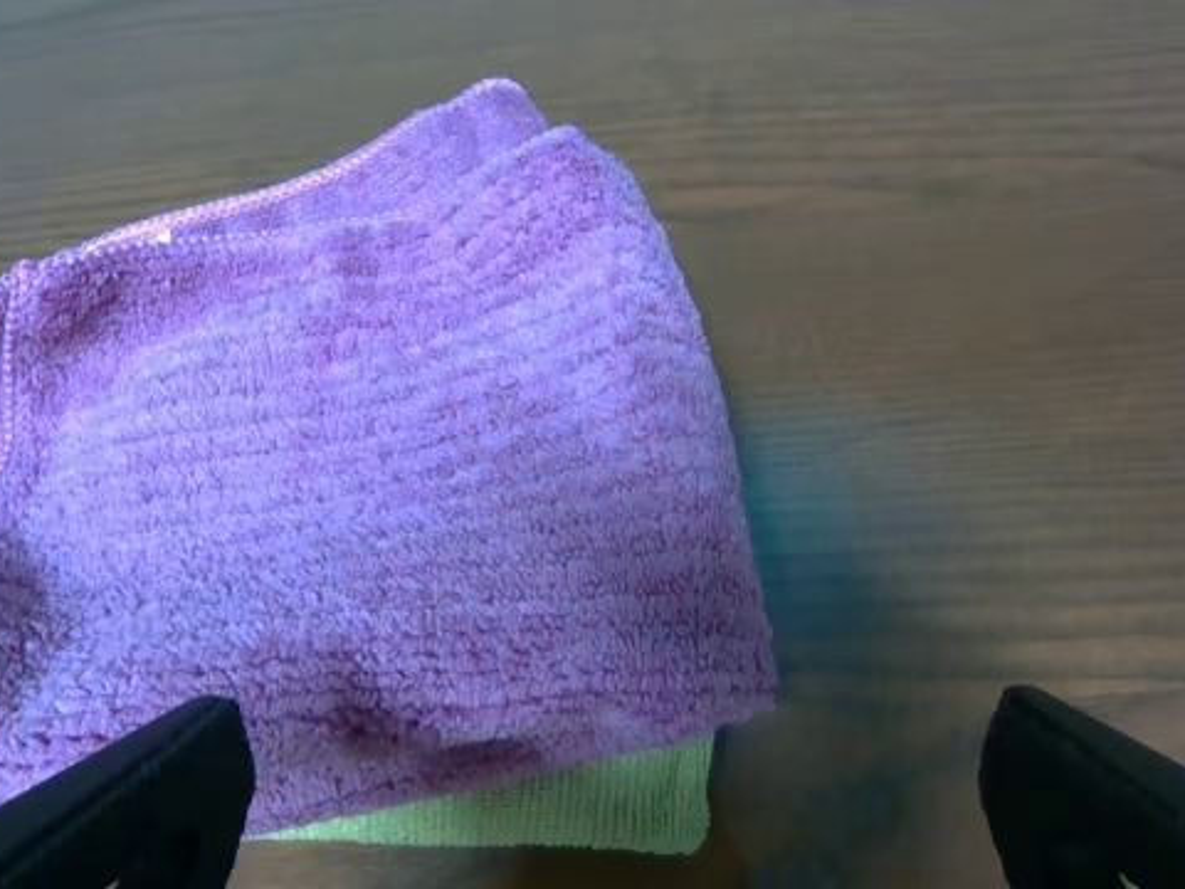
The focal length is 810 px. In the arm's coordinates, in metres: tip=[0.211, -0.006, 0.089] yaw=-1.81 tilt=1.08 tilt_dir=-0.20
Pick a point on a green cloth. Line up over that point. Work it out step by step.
Green cloth: pixel (549, 803)
Where the gripper would land: (626, 840)
Error right in the picture: about -0.014 m
Error up in the picture: about 0.006 m
Picture right, in the arm's axes = (cos(yaw), sin(yaw)) = (cos(-1.81), sin(-1.81)) = (-0.237, -0.972)
Picture up, in the arm's axes = (-sin(yaw), cos(yaw)) = (0.972, -0.237)
Move = error right * picture right + error up * picture up = -0.014 * (-0.237, -0.972) + 0.006 * (0.972, -0.237) = (0.009, 0.012) m
Goal = tip + move = (0.211, -0.006) + (0.009, 0.012) = (0.220, 0.006) m
Length of the move = sqrt(0.009^2 + 0.012^2) = 0.015 m
Already lined up (within 0.02 m)? 0.015 < 0.02, so yes
